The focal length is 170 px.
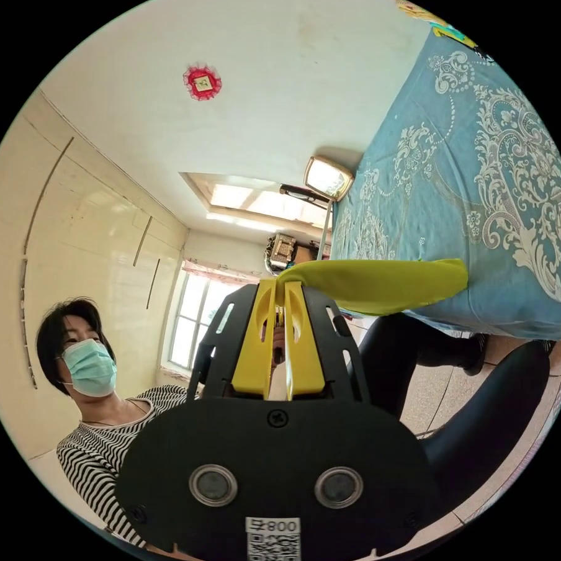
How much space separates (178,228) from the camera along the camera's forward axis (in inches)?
167.87

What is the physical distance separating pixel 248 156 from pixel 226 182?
0.891 metres

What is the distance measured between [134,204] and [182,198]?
1.043 m

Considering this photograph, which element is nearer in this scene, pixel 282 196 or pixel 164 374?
pixel 282 196

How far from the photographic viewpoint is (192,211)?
354.8 centimetres

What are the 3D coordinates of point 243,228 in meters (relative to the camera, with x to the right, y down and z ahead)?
(-0.890, -1.255, 4.050)

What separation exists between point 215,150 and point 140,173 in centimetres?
178.0

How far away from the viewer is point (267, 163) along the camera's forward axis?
1753mm

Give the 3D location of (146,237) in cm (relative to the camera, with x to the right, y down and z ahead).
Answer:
(-304.5, -100.3, 321.2)

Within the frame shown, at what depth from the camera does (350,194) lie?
5.030 ft

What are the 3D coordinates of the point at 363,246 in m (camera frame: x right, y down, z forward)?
(0.549, -0.229, 1.060)

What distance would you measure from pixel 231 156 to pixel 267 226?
1896mm

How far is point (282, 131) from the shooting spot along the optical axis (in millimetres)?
1246

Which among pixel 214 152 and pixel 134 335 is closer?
pixel 214 152

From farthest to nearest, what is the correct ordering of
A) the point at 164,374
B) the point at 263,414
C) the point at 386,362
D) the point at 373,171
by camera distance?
1. the point at 164,374
2. the point at 373,171
3. the point at 386,362
4. the point at 263,414

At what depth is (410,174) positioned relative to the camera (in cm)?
59.7

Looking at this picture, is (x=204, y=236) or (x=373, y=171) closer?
(x=373, y=171)

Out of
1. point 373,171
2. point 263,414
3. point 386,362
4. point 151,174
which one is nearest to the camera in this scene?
point 263,414

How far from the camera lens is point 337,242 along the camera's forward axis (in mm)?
1685

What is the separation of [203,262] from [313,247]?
3.080 metres

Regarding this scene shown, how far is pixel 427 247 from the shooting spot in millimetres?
473

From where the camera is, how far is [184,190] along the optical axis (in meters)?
2.652

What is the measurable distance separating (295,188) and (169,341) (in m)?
5.718
